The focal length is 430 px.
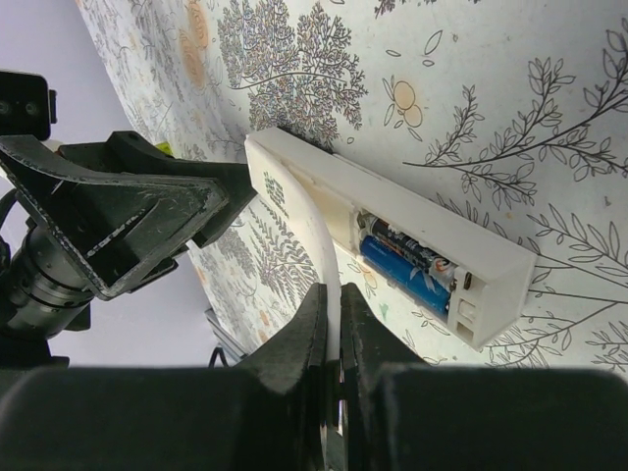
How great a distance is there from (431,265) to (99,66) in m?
0.74

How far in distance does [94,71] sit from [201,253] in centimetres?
36.9

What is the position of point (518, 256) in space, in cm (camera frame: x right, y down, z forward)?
(6.1, 0.6, 12.3)

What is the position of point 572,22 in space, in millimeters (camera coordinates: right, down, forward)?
(58, -48, 91)

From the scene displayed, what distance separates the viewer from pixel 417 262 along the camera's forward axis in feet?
0.45

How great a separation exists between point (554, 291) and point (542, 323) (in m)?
0.01

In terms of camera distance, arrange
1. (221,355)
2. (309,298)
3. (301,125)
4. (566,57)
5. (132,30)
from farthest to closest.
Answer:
(221,355)
(132,30)
(301,125)
(309,298)
(566,57)

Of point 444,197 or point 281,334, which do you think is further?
point 444,197

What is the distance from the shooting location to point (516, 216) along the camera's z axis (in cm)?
12.5

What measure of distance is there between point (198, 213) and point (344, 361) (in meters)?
0.17

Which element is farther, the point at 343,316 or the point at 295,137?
the point at 295,137

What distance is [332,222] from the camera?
0.17m

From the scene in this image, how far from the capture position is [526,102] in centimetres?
10.8

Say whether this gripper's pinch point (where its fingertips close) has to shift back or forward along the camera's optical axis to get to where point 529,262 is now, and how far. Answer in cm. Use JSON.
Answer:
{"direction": "back", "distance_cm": 2.6}

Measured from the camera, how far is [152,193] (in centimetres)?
22.6

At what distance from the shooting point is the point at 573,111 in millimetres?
98

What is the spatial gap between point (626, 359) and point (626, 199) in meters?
0.05

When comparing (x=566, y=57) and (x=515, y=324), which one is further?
(x=515, y=324)

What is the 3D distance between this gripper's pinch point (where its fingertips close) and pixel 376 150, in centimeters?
6.0

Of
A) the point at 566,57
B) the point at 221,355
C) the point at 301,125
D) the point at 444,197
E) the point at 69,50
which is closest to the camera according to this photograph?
the point at 566,57

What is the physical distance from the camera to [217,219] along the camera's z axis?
28.5 centimetres

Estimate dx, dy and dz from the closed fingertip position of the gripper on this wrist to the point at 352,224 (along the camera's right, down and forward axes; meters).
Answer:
(0.007, -0.024, 0.011)

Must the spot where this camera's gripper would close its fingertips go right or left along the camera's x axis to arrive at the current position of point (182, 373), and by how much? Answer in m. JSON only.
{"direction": "left", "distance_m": 0.019}

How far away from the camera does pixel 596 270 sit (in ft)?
0.36

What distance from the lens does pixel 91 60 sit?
696 millimetres

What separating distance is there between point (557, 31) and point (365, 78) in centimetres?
7.4

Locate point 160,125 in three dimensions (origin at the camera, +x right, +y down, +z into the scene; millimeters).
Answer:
(-166, -120, 472)
